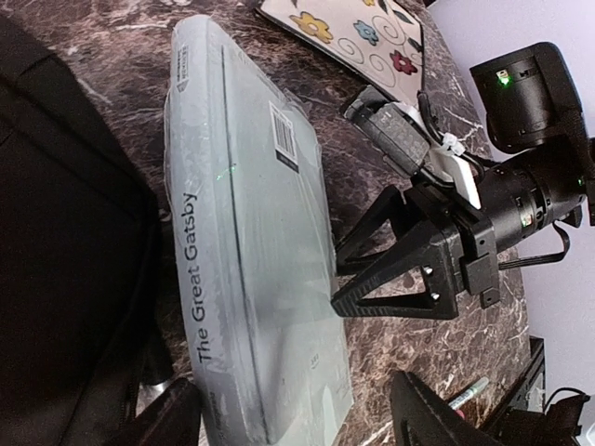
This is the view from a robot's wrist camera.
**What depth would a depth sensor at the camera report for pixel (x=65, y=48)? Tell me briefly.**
The distance between the lens and pixel (x=65, y=48) is 173 mm.

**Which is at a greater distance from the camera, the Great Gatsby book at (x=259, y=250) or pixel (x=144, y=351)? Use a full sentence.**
Between the Great Gatsby book at (x=259, y=250) and pixel (x=144, y=351), the more distant from the lens is pixel (x=144, y=351).

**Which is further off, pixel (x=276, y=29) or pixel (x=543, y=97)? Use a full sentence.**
Of the two, pixel (x=276, y=29) and pixel (x=543, y=97), the farther is pixel (x=276, y=29).

